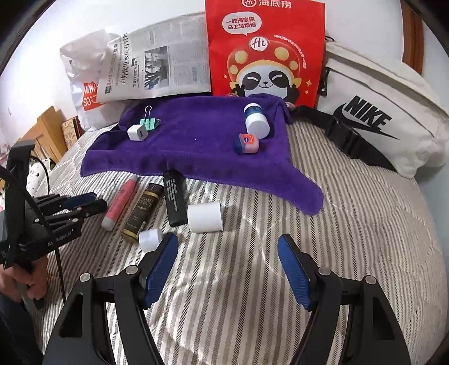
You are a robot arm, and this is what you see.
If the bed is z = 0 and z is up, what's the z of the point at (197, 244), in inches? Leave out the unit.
0.0
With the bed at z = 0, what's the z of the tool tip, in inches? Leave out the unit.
1.3
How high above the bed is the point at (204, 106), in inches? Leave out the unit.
0.9
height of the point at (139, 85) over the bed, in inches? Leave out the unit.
3.7
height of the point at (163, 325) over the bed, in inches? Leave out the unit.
0.0
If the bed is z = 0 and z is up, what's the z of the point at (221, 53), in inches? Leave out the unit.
5.3
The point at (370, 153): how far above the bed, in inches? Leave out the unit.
0.8
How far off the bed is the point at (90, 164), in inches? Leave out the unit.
0.8
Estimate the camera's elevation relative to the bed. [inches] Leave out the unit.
6.1
